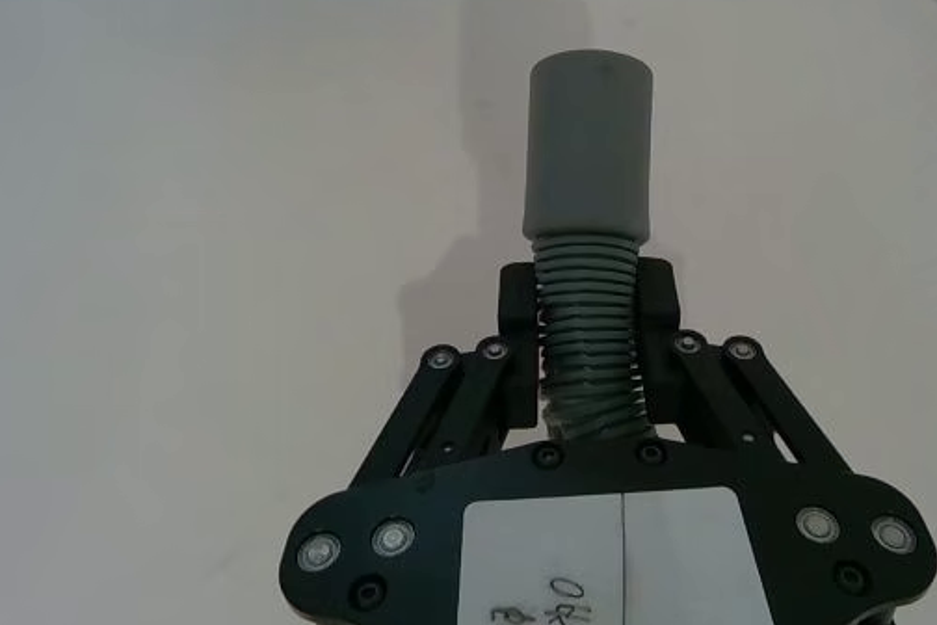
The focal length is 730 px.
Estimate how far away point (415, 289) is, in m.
0.248
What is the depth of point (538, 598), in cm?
9.3
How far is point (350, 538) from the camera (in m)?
0.101
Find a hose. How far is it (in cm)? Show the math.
Pixel: (592, 155)
Edges: (532, 245), (638, 245)
Size in pixels = 638 − 532 = 106 px
Physical size ≈ 2.4 cm
Depth = focal length × physical size / size in pixels = 730 × 2.4 / 106 = 16.5 cm
